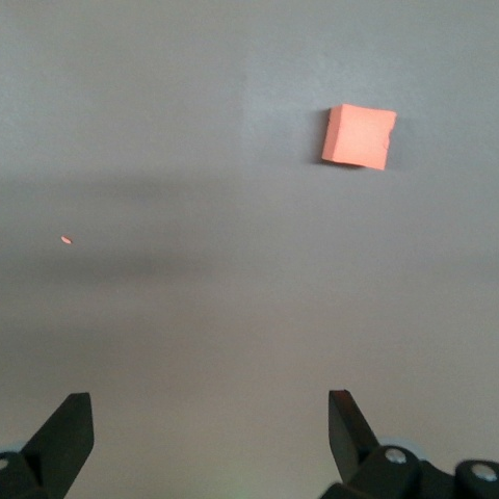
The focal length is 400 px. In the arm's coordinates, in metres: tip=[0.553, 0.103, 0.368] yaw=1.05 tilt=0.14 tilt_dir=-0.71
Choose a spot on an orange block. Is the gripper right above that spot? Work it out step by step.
Orange block: pixel (358, 130)
Going straight down, the gripper lands at: (233, 225)
Offset right in the picture ≈ 0.143 m
Offset up in the picture ≈ 0.114 m
Picture right, in the arm's axes = (cos(yaw), sin(yaw)) = (cos(1.05), sin(1.05)) = (0.498, 0.867)
Picture up, in the arm's axes = (-sin(yaw), cos(yaw)) = (-0.867, 0.498)
Move = offset right × picture right + offset up × picture up = 0.143 × (0.498, 0.867) + 0.114 × (-0.867, 0.498) = (-0.028, 0.181) m
Goal = tip + move = (0.553, 0.103) + (-0.028, 0.181) = (0.525, 0.284) m
Length of the move = √((-0.028)² + 0.181²) = 0.183 m
Lined up (within 0.02 m)? 0.183 ≥ 0.02, so no
